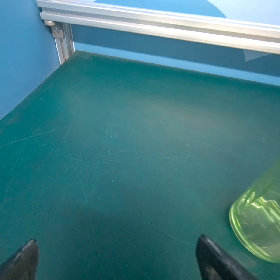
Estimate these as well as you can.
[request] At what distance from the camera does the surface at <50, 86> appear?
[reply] 27.8 centimeters
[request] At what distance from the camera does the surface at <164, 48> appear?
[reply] 35.0 centimeters
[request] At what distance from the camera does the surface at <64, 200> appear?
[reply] 15.8 centimeters
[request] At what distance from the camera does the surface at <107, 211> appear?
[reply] 15.9 centimeters
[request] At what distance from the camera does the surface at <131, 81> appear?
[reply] 31.8 centimeters
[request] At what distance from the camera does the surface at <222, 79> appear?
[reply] 36.8 centimeters
